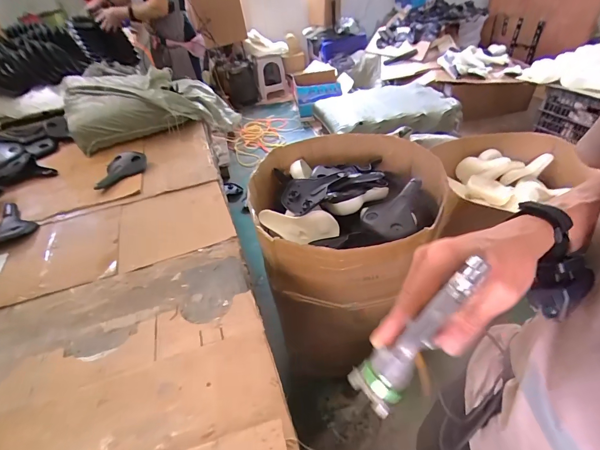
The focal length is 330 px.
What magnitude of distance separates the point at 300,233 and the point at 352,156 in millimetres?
486

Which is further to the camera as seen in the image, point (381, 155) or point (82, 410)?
point (381, 155)

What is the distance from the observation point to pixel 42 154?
167.3 centimetres

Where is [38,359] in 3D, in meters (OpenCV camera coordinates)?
(-0.598, 0.308, 0.754)

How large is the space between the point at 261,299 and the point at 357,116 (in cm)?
177.1

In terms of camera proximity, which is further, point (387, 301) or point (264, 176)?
point (264, 176)

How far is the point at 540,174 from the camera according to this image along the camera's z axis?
5.716 feet

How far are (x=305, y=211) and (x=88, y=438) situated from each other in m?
0.752

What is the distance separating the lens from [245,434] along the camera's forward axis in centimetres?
57.8

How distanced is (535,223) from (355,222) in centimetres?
85.4

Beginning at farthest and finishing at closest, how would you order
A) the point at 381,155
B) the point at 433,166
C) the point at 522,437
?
1. the point at 381,155
2. the point at 433,166
3. the point at 522,437

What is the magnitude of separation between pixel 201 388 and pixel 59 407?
0.915ft

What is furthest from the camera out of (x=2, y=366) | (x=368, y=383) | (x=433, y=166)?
(x=433, y=166)

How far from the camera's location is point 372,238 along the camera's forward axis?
39.65 inches

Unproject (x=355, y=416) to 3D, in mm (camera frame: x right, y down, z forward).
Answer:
(213, 738, 1266)

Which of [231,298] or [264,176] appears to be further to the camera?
[264,176]

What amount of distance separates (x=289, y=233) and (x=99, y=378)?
0.630m

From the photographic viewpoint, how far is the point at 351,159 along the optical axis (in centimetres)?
139.5

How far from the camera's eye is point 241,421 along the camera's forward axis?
23.43 inches

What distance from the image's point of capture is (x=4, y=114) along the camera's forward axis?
1.941 metres

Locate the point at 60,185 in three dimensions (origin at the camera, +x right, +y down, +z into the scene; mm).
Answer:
(-1057, -173, 1452)

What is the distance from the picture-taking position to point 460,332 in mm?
254

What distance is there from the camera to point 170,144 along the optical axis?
1635 mm
